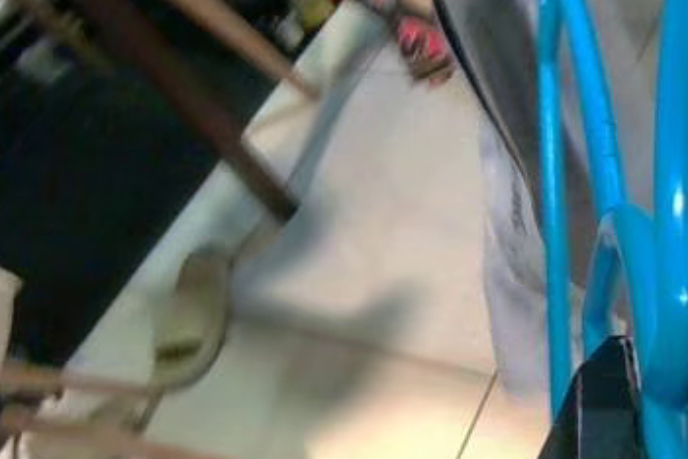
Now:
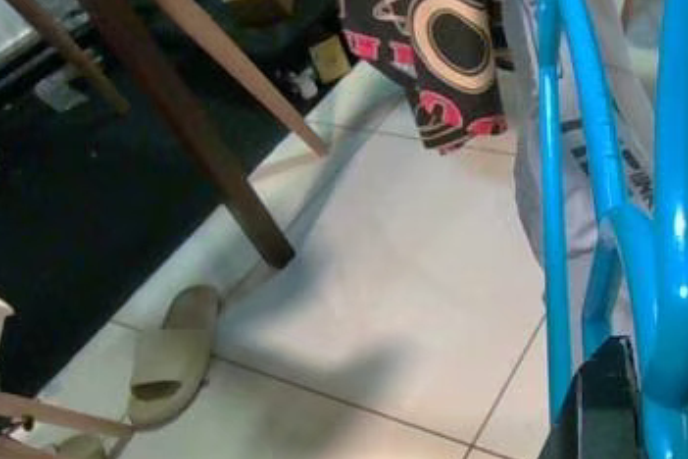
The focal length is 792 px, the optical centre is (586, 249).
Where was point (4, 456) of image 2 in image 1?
[40, 427]
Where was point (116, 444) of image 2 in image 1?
[147, 407]
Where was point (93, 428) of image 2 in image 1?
[122, 394]
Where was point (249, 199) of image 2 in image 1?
[248, 153]
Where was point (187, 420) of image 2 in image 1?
[211, 379]
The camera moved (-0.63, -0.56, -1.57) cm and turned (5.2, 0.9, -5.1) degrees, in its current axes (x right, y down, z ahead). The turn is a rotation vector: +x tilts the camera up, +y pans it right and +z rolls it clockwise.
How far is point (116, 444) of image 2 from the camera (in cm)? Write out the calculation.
Same point in image 1: (147, 407)
Lens distortion: small
With the camera's turn undone = (147, 407) rotated by (-5.2, -0.9, 5.1) degrees = (105, 443)
Parallax in x = 105 - 116 = -11 px
Pixels from centre = 105 - 586 = -481 px
Depth = (focal length · move right - pixels from centre · move ahead) / parallax = (792 · (-0.63) - (-481) · (-1.57)) / (-11) = (-498.96 - 755.17) / (-11) = -1254.13 / (-11) = 114.0 cm
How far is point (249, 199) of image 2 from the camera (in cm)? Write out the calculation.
Same point in image 1: (248, 153)
Lens distortion: small
With the camera's turn undone = (248, 153) rotated by (-5.2, -0.9, 5.1) degrees = (243, 195)
Parallax in x = 243 - 249 = -6 px, too small to triangulate
Depth by eye ≈ 122.7 cm
